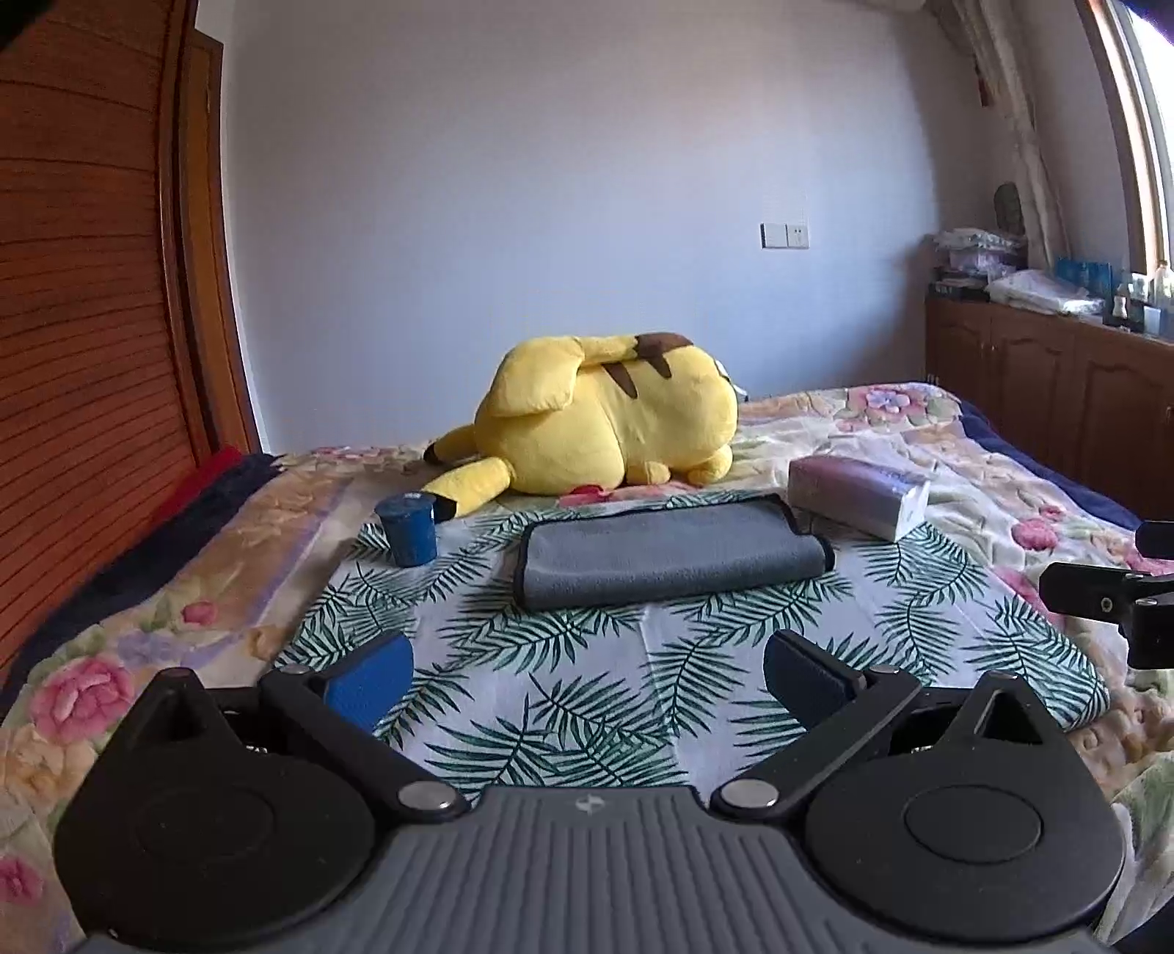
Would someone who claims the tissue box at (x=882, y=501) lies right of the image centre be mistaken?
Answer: No
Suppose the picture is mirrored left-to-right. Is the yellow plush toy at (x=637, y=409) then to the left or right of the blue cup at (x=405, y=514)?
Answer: Left
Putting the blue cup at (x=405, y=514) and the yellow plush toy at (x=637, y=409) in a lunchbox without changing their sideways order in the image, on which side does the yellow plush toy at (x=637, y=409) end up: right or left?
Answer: Right
